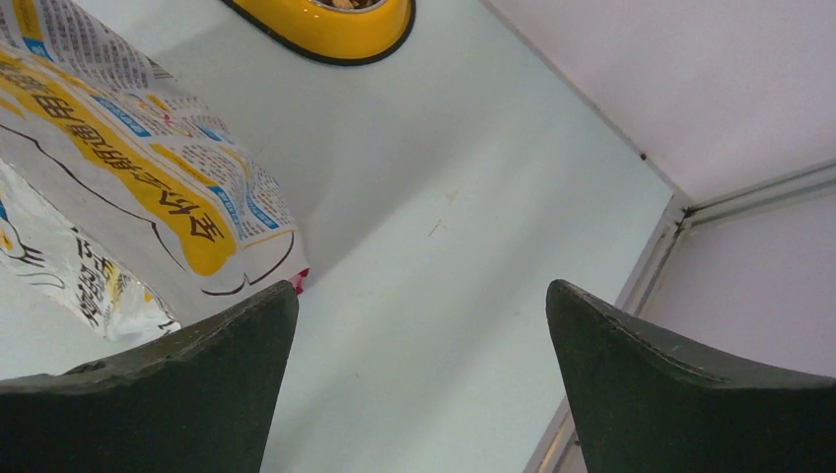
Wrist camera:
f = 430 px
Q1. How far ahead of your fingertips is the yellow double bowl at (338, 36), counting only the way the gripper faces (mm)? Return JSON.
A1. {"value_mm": 405}

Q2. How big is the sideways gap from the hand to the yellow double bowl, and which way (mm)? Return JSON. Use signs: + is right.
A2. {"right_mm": -94}

